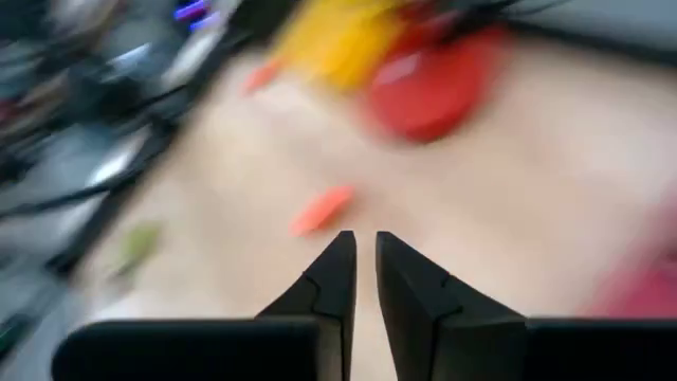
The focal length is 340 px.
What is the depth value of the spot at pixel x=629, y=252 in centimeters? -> 23.4 cm
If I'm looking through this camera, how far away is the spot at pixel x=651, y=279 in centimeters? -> 22.3 cm
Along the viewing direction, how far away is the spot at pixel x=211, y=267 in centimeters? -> 46.5 cm
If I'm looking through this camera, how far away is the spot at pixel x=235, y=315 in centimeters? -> 40.9 cm
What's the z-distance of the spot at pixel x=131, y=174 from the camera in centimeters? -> 66.7 cm
